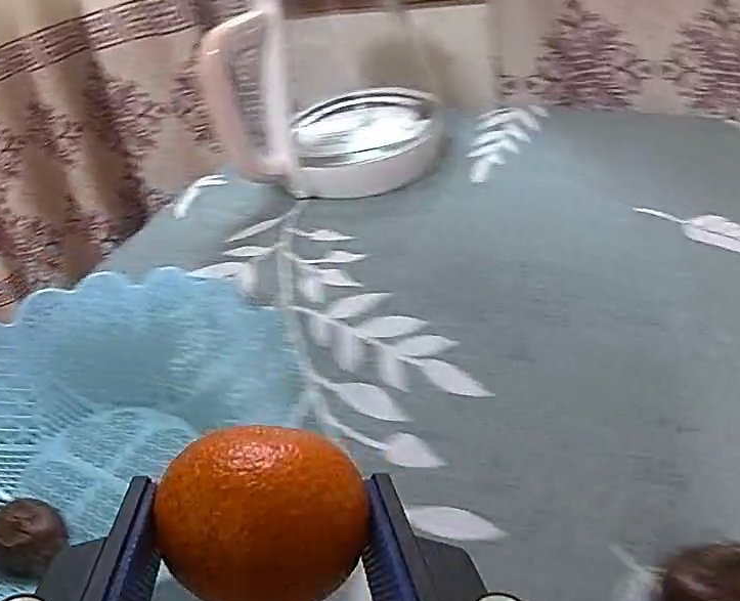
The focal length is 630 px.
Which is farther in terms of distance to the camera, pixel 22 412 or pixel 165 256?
pixel 165 256

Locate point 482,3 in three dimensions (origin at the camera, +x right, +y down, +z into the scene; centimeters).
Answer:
(12.8, -31.0, 60.8)

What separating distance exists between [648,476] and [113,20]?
71.1 centimetres

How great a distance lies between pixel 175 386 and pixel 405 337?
0.427 feet

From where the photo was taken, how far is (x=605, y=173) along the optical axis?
1.509 feet

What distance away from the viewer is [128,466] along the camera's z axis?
11.39 inches

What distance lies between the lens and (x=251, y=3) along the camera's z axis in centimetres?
43.7

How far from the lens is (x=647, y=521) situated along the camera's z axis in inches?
9.19

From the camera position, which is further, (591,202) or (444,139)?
(444,139)

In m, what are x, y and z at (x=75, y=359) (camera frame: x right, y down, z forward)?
(-0.168, 0.033, 0.333)

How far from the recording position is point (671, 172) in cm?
44.7

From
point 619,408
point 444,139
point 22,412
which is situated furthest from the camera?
point 444,139

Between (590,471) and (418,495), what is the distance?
3.04 inches

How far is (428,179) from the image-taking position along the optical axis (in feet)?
1.655

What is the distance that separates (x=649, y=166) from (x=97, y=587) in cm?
48.8

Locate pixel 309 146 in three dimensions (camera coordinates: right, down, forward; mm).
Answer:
(-47, -125, 503)

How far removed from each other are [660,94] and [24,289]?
1.063 m

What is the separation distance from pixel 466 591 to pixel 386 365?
251 millimetres

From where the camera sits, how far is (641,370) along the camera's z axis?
0.300m

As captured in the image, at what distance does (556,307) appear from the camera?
0.348m

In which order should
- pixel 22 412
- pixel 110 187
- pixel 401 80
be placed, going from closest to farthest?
pixel 22 412
pixel 401 80
pixel 110 187

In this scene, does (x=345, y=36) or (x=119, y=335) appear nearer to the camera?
(x=119, y=335)

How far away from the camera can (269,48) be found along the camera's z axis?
44.0cm
